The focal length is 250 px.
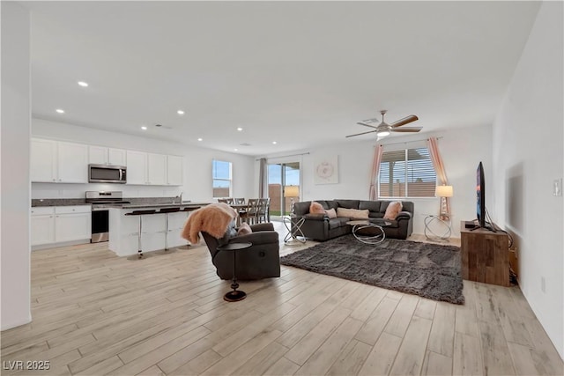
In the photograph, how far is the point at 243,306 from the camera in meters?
2.48

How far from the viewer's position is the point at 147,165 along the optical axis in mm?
6754

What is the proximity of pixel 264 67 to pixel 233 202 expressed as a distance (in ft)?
17.9

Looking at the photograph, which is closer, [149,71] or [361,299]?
[361,299]

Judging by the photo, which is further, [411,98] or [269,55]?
[411,98]

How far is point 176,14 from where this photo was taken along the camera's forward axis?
2.15 m

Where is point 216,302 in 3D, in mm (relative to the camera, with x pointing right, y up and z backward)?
(-690, -1204, -2600)

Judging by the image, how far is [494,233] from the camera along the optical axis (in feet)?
9.95

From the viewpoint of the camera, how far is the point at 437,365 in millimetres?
1625

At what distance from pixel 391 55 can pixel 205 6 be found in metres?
2.01

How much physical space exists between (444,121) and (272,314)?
5.44 meters

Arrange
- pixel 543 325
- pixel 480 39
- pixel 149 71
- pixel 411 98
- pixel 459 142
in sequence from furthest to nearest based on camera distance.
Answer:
pixel 459 142 > pixel 411 98 > pixel 149 71 > pixel 480 39 > pixel 543 325

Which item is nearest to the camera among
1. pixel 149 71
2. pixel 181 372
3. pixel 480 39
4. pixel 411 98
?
pixel 181 372

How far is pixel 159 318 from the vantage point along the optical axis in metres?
2.29

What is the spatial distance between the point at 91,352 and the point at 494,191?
6.86 metres

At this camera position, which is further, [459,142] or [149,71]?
[459,142]

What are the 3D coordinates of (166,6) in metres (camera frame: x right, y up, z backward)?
(-0.97, 1.51, -2.06)

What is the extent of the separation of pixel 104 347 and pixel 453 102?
5640 millimetres

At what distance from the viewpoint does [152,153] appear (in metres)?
6.89

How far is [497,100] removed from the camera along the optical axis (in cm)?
419

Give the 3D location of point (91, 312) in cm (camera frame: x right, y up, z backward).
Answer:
(-186, -121, -242)

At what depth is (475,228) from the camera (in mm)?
3373

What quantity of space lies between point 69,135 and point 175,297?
516 cm
